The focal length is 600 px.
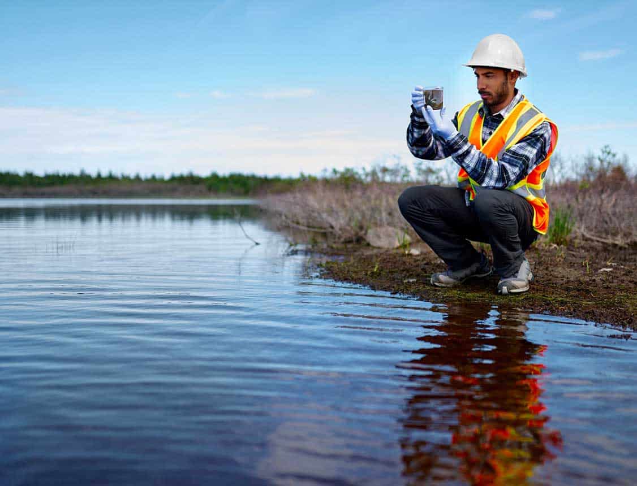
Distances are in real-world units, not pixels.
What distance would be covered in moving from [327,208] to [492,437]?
35.3ft

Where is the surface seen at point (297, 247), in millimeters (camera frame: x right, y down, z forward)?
(-379, 88, 10969)

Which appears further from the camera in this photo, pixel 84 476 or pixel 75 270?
pixel 75 270

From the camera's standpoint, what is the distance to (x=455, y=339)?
3.82m

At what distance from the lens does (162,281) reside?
6551mm

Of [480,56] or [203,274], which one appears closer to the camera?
[480,56]

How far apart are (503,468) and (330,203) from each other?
461 inches

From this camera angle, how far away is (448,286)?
5.84 metres

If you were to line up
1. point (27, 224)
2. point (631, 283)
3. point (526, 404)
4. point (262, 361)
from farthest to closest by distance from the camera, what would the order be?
point (27, 224) → point (631, 283) → point (262, 361) → point (526, 404)

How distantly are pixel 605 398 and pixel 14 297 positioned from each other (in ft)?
16.1

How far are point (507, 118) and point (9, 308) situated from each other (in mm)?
4453

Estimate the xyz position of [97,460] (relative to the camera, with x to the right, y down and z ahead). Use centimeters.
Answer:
(-78, 77, 211)

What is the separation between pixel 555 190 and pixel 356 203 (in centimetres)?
405

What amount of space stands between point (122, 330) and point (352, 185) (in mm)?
14098

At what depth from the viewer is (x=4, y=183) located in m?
63.0

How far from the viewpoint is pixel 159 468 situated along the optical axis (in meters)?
2.06

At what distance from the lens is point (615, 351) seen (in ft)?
11.8

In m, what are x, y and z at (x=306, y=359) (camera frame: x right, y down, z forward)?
(-0.07, 0.65, 3.33)

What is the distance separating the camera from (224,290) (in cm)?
588

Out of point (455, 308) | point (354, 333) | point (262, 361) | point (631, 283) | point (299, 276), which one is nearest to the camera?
point (262, 361)

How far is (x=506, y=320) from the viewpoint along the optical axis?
4391 mm

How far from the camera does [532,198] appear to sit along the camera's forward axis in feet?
17.4

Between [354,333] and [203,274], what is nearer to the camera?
[354,333]
